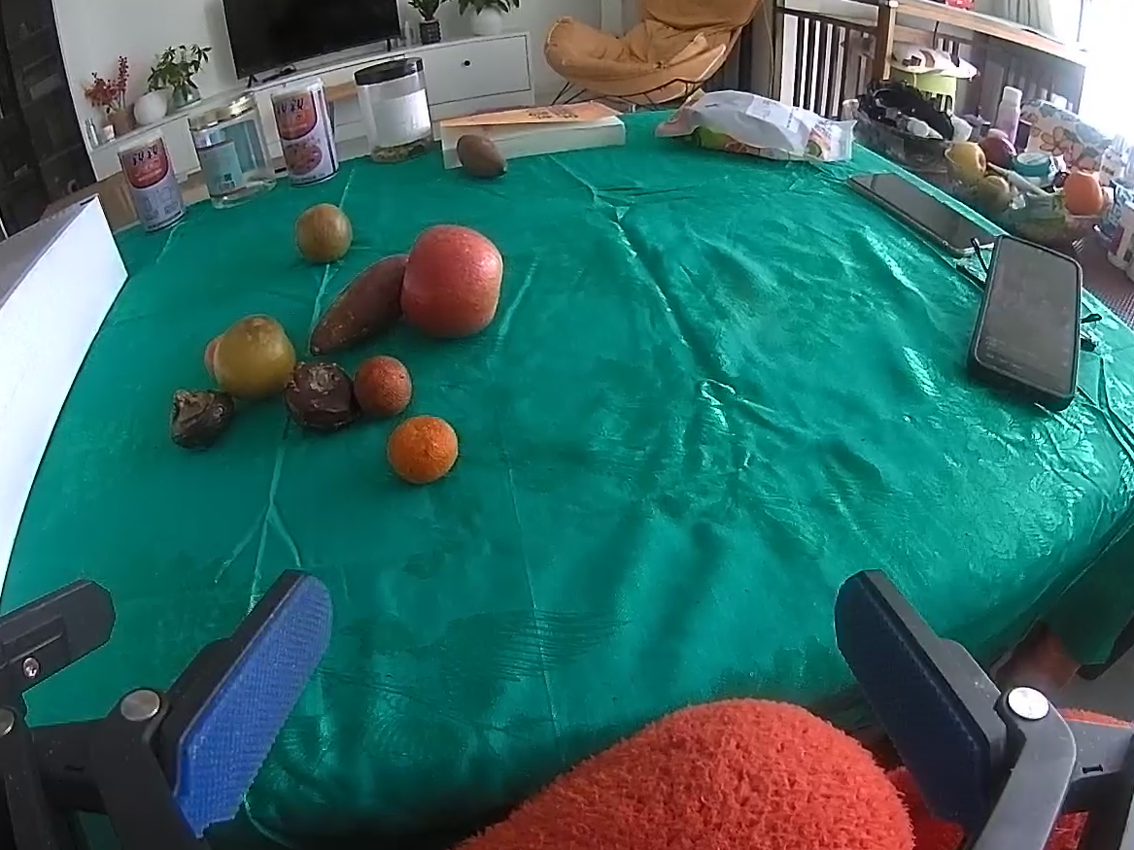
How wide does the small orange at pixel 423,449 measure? ~35 millimeters.
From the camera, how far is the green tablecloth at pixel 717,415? ~296 millimeters.
